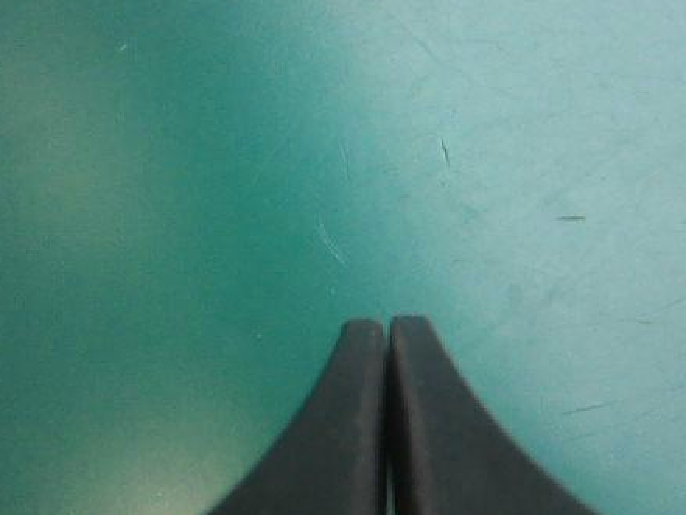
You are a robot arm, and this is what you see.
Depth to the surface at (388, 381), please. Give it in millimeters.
99 mm

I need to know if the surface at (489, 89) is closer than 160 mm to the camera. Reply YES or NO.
NO

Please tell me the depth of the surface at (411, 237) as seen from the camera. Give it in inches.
10.5 in

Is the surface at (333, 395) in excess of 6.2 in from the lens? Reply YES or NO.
NO

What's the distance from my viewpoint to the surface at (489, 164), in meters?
0.267 m

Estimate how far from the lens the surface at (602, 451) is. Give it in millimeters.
243 mm

